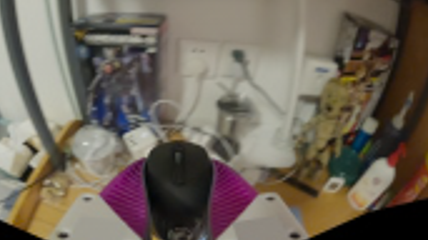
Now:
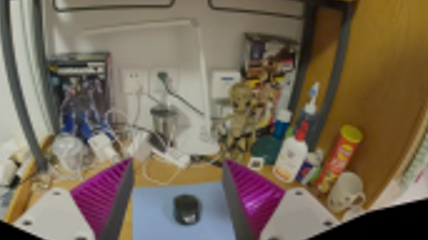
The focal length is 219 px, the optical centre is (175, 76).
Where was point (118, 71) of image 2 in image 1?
[176, 43]
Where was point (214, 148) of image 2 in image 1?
[288, 160]
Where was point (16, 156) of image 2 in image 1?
[32, 141]
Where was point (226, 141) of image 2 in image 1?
[306, 152]
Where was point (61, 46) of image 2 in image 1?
[96, 4]
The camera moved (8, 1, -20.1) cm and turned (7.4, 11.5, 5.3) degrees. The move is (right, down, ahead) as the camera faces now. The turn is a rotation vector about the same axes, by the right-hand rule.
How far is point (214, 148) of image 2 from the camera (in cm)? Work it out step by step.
In image 1: (288, 160)
Lens distortion: too large to triangulate
Depth by eye ≈ 68.4 cm
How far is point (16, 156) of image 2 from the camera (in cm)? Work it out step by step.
In image 1: (32, 141)
Lens distortion: too large to triangulate
Depth by eye ≈ 63.3 cm
